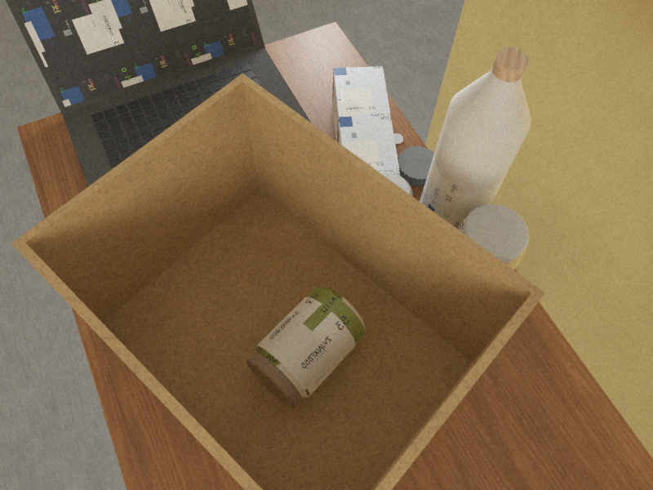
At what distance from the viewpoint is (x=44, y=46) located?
82.0cm

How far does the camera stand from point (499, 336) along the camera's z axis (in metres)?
0.489

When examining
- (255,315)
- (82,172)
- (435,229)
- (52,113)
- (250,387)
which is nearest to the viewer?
(435,229)

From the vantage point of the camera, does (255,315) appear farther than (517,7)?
No

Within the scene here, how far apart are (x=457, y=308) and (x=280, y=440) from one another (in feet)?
0.844

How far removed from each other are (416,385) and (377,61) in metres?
1.602

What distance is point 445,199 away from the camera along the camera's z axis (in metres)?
0.676

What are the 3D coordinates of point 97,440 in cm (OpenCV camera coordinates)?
(-57.6, 49.2, 139.9)

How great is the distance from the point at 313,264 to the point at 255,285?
0.275 ft

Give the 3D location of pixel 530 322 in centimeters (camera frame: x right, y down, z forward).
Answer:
(26.8, 10.2, 73.0)

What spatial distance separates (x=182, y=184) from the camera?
66.0 centimetres

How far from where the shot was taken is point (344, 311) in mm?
641

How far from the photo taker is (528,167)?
114.8 centimetres

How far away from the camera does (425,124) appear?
1.905 m

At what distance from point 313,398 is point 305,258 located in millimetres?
191

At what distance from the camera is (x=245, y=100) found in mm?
653

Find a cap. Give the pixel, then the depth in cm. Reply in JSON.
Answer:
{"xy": [415, 165], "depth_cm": 82.3}

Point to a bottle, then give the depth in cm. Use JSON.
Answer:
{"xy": [479, 140], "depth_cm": 57.1}

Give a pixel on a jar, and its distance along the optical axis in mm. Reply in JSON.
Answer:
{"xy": [307, 345], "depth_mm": 620}

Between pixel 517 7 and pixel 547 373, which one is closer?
pixel 547 373

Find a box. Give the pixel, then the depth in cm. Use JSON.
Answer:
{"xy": [364, 116], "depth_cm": 79.6}
